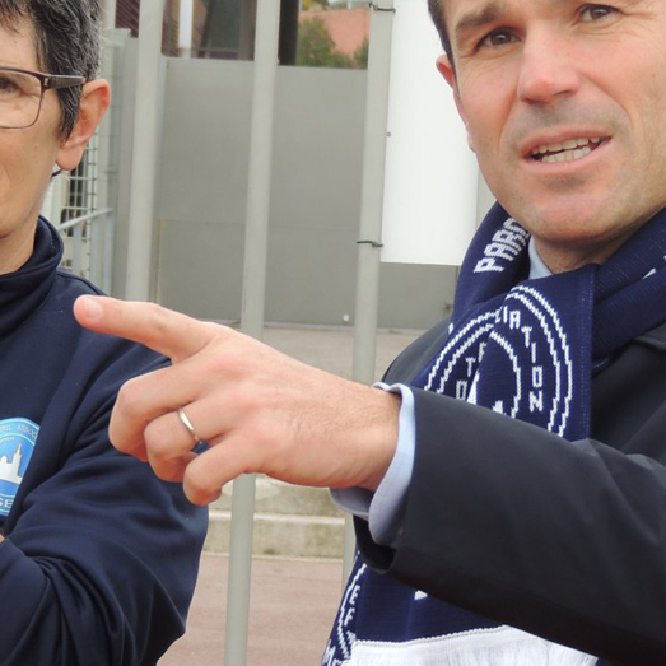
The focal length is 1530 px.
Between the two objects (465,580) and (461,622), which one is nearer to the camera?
(465,580)

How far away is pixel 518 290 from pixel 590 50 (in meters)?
0.31

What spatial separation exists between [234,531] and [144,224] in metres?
0.57

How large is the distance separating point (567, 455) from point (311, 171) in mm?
15490

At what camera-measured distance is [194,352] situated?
4.24 feet

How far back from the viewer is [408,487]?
49.6 inches

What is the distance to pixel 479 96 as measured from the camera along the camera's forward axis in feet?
6.27

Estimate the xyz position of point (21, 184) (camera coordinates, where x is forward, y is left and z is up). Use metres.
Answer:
(2.23, 0.46, 0.22)

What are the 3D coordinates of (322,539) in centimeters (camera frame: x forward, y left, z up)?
(966, 6, -130)

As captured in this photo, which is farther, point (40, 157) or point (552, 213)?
point (40, 157)

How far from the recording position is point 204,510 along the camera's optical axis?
6.87 feet

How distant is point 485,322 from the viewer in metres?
1.82

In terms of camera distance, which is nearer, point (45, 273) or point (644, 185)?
point (644, 185)

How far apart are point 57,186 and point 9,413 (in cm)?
86

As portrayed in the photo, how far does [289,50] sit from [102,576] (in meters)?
19.3

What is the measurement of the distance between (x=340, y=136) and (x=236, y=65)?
1361 millimetres

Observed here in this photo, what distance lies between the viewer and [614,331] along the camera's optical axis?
1694mm

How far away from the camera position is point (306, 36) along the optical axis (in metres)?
36.5

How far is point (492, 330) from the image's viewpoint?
5.91 feet

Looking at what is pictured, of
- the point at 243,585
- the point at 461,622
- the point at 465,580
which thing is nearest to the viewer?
the point at 465,580

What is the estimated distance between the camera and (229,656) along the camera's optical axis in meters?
2.67

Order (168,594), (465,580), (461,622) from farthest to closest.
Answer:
1. (168,594)
2. (461,622)
3. (465,580)

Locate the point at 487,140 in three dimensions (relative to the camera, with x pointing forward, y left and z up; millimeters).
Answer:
(1917, -193, 241)
